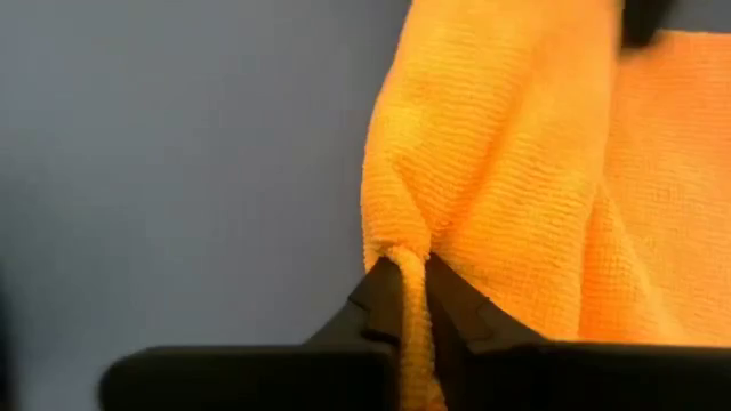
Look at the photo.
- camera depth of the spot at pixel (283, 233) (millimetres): 122
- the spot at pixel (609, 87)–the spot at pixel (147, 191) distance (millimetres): 159
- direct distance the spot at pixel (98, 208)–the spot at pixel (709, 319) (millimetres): 196
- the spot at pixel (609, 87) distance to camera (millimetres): 114
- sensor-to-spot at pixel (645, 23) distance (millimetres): 120
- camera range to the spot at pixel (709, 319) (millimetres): 101
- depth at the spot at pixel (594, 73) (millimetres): 113
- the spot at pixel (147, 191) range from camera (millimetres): 133
